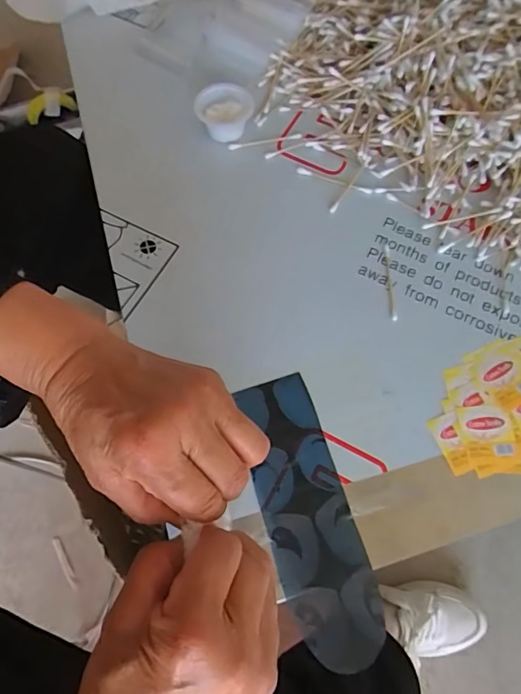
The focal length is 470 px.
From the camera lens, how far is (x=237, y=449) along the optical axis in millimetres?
240

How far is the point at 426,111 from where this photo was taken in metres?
0.41

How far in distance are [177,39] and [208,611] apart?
0.54 meters

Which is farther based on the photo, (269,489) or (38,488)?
(38,488)

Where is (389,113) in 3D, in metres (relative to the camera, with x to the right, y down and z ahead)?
(0.122, -0.220, 0.440)

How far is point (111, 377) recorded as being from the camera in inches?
9.22

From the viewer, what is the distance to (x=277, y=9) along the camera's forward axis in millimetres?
498

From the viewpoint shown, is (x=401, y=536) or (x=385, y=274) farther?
(x=385, y=274)

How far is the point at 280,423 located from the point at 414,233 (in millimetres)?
209

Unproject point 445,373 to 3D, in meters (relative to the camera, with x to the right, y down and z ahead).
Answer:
(0.145, 0.021, 0.367)

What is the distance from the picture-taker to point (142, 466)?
0.683 feet

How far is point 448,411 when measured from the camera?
35.5 centimetres

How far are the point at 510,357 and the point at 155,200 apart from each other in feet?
1.16

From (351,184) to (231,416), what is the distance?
28.7cm

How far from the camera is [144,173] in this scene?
1.562 feet

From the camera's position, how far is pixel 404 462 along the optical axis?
344 millimetres

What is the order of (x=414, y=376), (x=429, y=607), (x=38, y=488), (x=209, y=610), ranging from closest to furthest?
(x=209, y=610), (x=414, y=376), (x=429, y=607), (x=38, y=488)

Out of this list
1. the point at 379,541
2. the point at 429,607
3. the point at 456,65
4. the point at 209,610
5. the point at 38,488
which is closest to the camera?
the point at 209,610

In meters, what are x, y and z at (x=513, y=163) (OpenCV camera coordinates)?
(0.224, -0.162, 0.414)

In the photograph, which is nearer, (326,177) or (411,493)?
(411,493)

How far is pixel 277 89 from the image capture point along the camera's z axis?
1.558 feet

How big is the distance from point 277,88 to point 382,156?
13.1 centimetres

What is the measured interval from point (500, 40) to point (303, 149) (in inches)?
7.83
